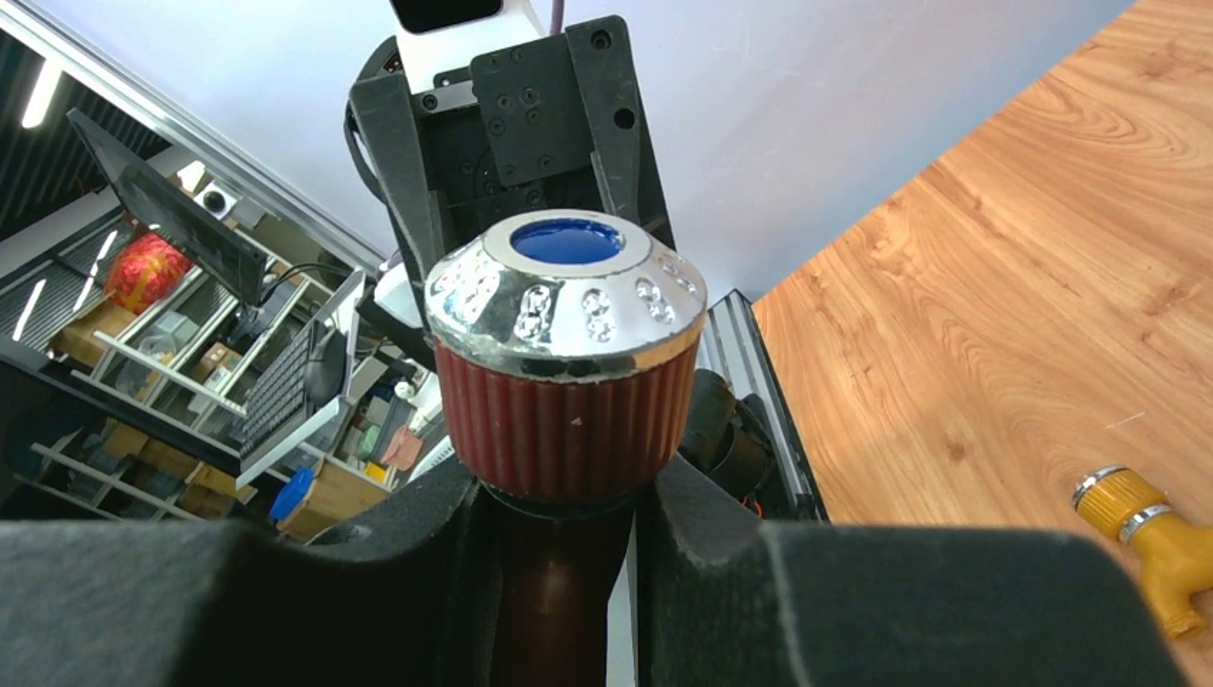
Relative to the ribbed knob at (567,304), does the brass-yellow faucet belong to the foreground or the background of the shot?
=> The background.
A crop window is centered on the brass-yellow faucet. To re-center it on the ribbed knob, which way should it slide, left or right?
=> Left.
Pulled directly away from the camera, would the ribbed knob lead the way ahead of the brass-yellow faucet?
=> No.
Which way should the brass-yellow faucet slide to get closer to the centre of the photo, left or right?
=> Left.
